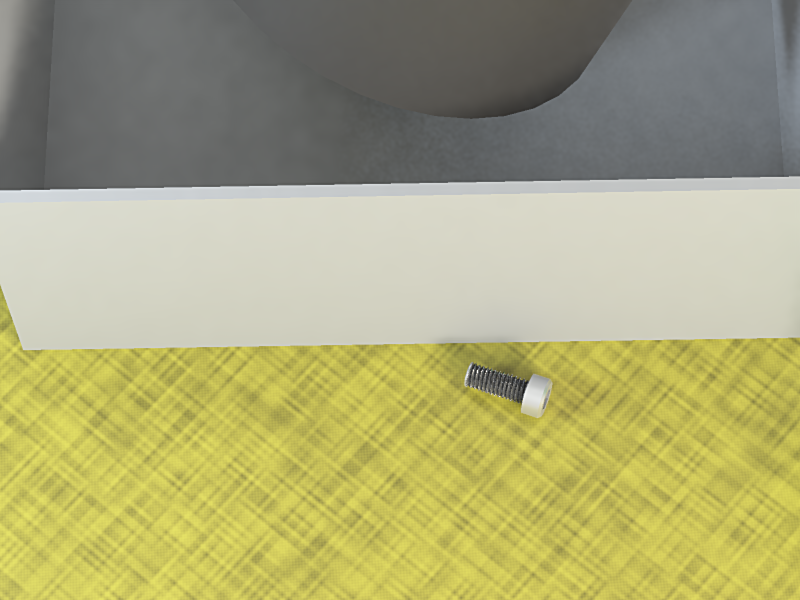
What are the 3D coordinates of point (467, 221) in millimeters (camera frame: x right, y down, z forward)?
(24, -28, 1009)

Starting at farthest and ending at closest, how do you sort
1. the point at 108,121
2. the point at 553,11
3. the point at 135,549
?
the point at 108,121
the point at 135,549
the point at 553,11

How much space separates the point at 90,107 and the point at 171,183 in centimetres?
4.9

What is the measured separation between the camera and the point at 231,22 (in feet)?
3.812

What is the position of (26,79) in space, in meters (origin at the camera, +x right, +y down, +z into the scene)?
(-0.142, -0.084, 1.092)

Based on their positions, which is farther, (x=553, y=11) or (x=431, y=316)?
(x=431, y=316)

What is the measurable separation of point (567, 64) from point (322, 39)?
0.092m

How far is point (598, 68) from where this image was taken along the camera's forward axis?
114.7 centimetres

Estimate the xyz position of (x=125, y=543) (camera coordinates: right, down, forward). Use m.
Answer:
(-0.102, 0.090, 1.067)

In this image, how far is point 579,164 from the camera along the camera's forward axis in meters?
1.128

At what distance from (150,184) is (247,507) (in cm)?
14.2

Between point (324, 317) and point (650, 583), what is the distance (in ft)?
0.514

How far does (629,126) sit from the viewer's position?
113.5 centimetres

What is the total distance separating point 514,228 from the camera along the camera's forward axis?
1014 millimetres

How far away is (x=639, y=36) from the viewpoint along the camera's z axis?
1.153 metres

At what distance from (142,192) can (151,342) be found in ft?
0.379

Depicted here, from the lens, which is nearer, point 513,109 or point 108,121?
point 513,109

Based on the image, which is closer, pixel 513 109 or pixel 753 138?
pixel 513 109

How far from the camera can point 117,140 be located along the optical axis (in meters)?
1.140

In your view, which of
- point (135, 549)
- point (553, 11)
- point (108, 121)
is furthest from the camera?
point (108, 121)

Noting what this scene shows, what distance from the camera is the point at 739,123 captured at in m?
1.134

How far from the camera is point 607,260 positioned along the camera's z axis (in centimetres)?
103.7

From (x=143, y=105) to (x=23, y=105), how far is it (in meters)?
0.074
